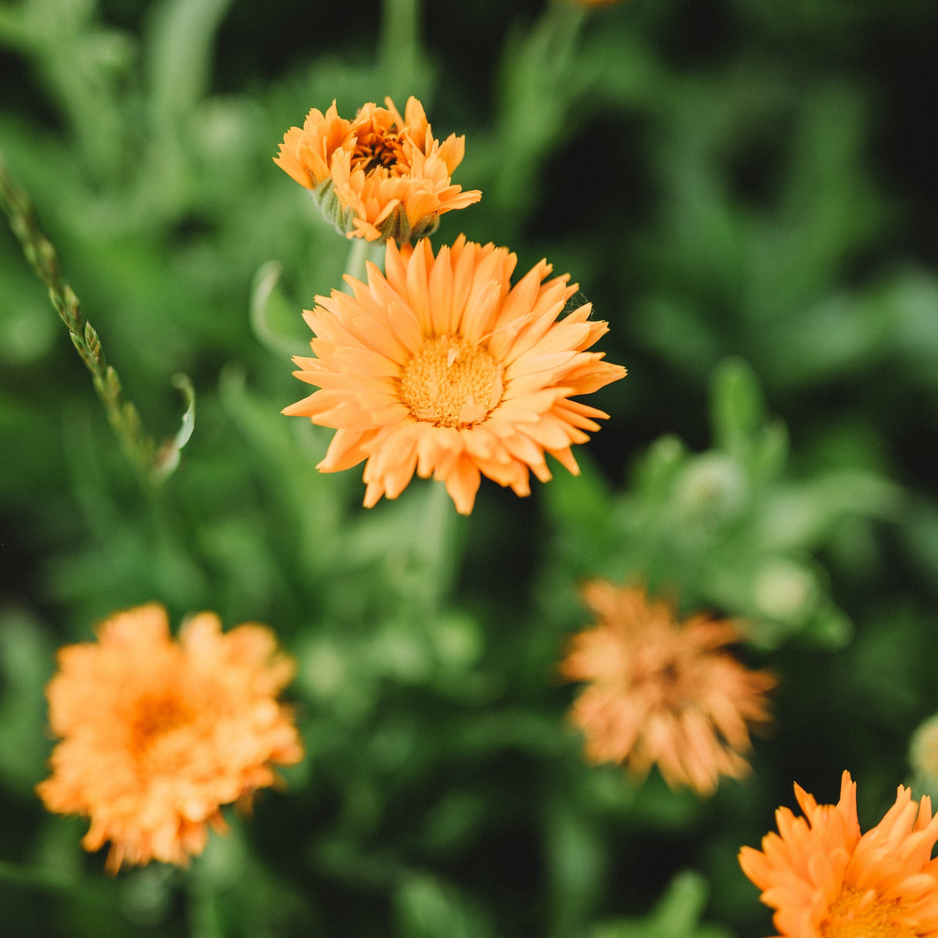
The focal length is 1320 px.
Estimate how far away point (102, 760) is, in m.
0.263
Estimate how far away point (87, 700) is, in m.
0.274
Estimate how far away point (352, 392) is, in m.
0.215
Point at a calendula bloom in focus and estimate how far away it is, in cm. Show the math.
Location: (452, 370)
Opposite edges: (297, 376), (621, 367)
Span in the image = √((621 − 297)² + (376 − 367)²) = 324 px
Real span ≈ 5.4 cm
Depth = focal length × real span ÷ span in the image = 1320 × 5.4 ÷ 324 = 22.0 cm
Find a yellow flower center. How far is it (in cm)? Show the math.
Location: (451, 383)
Opposite edges: (400, 381), (502, 384)
Span in the image = √((502 − 400)² + (384 − 381)²) = 102 px
Real span ≈ 1.8 cm
Depth = focal length × real span ÷ span in the image = 1320 × 1.8 ÷ 102 = 23.3 cm
